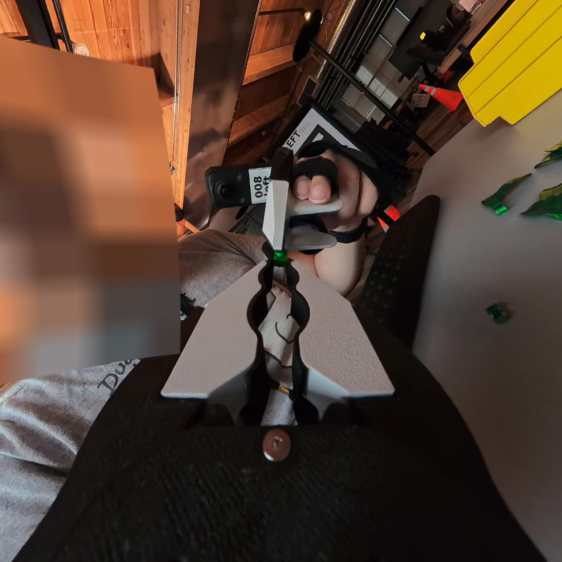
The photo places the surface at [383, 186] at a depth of 249 millimetres.
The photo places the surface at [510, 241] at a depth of 205 millimetres.
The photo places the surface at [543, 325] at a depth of 142 millimetres.
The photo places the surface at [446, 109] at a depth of 4273 millimetres.
